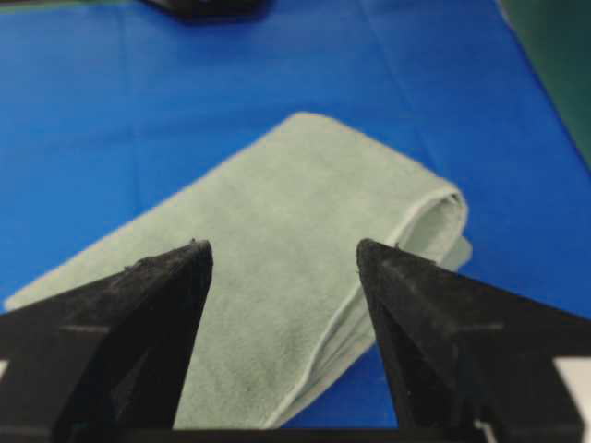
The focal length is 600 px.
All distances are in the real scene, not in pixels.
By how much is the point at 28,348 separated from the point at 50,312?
0.54 inches

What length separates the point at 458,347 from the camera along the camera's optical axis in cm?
8.7

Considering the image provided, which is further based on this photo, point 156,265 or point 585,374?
point 156,265

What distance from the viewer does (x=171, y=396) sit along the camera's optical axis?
0.399 ft

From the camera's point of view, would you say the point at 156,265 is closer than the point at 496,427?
No

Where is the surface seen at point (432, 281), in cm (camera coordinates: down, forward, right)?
(1.0, 11.2, 2.6)

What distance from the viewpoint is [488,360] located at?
8.0cm

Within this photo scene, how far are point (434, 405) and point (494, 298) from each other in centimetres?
2.6

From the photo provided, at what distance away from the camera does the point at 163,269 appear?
0.122m

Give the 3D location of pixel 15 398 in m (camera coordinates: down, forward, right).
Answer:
(0.022, 0.077, -0.036)

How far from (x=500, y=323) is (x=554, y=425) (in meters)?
0.017

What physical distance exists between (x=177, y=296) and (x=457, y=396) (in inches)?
2.33

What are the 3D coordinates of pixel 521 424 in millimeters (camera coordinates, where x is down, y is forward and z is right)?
(25, 77, 29)

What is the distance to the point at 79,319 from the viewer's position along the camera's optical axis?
93 mm

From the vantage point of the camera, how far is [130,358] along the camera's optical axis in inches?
3.79

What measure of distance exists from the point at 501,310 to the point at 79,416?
0.065 meters

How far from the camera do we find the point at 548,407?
0.254 ft

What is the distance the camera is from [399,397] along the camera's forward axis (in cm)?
12.2

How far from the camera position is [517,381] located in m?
0.078
